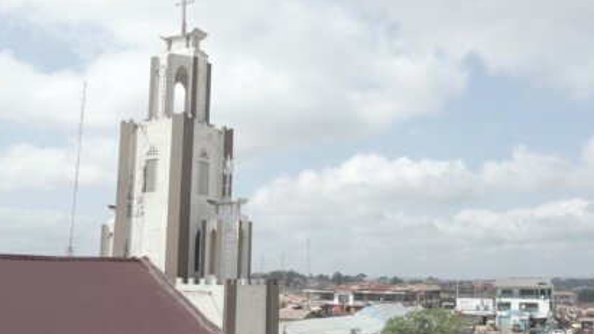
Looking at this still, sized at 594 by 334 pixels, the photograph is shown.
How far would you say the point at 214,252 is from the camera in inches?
963

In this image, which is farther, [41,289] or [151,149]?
[151,149]

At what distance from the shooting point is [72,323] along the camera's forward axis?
17842mm

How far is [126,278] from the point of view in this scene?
21976mm

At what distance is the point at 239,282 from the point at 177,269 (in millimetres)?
2638

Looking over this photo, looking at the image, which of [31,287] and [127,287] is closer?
[31,287]

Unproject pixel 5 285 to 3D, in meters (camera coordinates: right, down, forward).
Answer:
(-7.90, 3.24, 17.65)

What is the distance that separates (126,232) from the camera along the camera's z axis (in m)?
25.4

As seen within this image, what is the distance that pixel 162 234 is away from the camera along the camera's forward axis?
80.0 feet

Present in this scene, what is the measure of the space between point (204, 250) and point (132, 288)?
3.64 m

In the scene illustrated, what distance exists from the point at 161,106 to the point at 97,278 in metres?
8.20

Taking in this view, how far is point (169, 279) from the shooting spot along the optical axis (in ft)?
77.1

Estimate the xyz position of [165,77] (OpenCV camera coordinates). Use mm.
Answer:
(-5358, -3659, 26448)

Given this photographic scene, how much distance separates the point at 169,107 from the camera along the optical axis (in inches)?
1030

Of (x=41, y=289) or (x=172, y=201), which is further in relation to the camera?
(x=172, y=201)

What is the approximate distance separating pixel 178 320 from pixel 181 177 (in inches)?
226

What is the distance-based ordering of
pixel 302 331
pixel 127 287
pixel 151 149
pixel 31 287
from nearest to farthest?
pixel 31 287, pixel 127 287, pixel 151 149, pixel 302 331

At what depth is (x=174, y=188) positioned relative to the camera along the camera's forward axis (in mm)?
24469

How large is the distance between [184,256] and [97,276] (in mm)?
3909

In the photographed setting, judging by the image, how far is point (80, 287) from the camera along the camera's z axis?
19.6m

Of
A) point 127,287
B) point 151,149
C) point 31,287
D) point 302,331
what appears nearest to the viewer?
point 31,287

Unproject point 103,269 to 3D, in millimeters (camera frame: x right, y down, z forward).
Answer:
(-6443, 3444, 21434)

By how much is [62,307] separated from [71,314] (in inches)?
13.4
